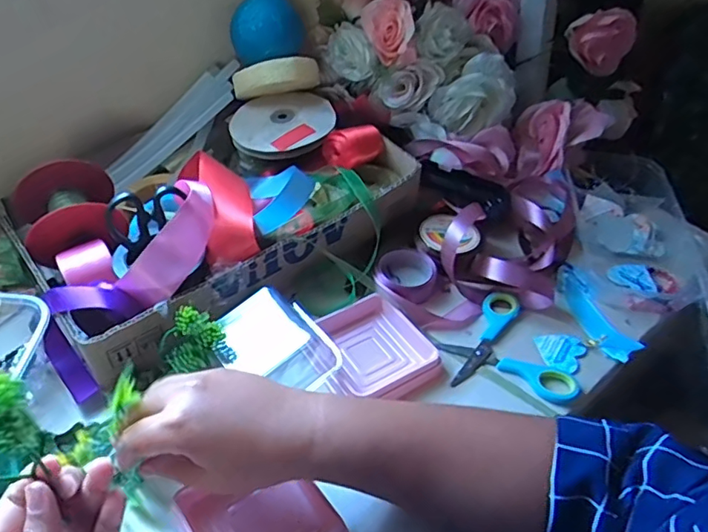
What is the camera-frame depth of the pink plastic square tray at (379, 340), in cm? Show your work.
Opposite edges: (316, 320), (442, 371)
Actual size parallel to the image plane: about 11.7 cm
Size in the image = sqrt((442 - 316)^2 + (371 - 320)^2) = 136 px
Focal length: about 550 px
Distance = focal length * actual size / size in the image = 550 * 11.7 / 136 = 47.3 cm
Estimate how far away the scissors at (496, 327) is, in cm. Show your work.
Opposite edges: (486, 296), (566, 404)
Actual size parallel to the image plane: about 11.5 cm
Size in the image = sqrt((566 - 486)^2 + (404 - 296)^2) = 134 px
Distance = focal length * actual size / size in the image = 550 * 11.5 / 134 = 47.2 cm
